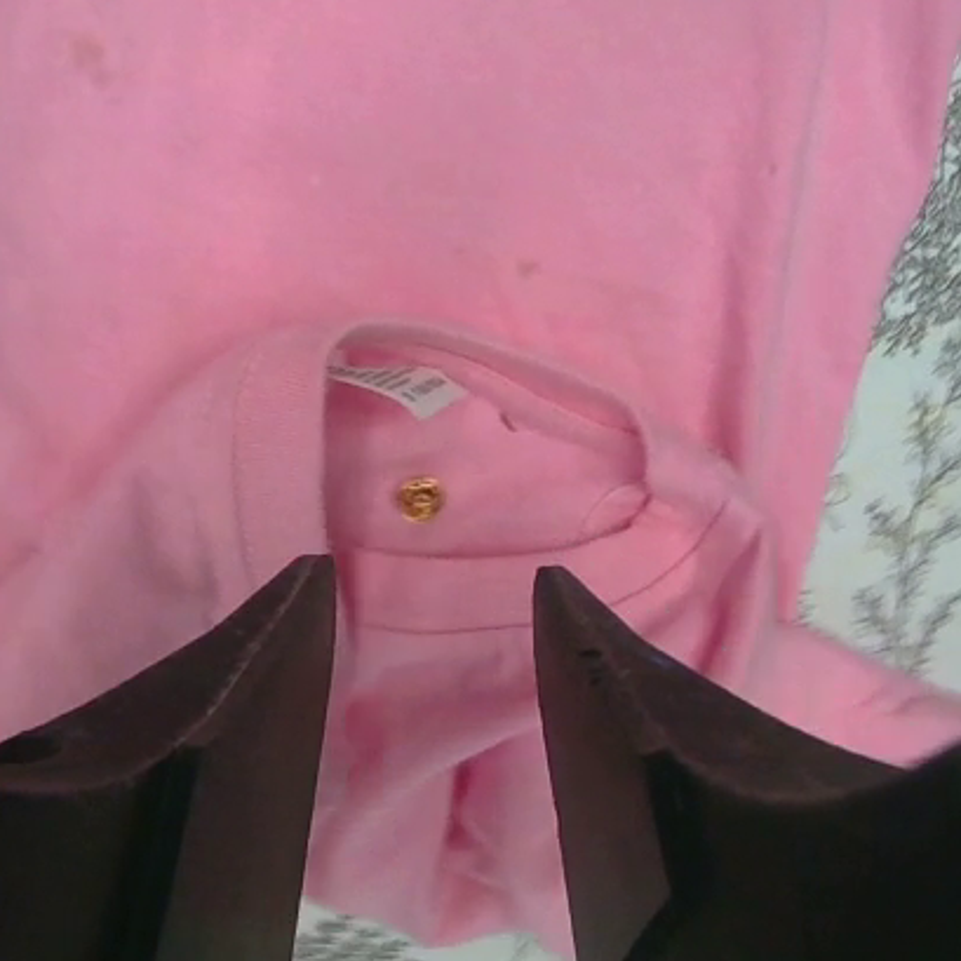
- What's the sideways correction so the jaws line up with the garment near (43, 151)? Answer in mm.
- 79 millimeters to the left.
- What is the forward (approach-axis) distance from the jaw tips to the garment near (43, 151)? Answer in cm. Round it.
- 9 centimeters.
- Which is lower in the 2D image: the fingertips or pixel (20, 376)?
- The fingertips.
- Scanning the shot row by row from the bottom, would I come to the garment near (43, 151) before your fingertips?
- No.
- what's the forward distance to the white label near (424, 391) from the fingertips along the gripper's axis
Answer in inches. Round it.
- 2 inches.
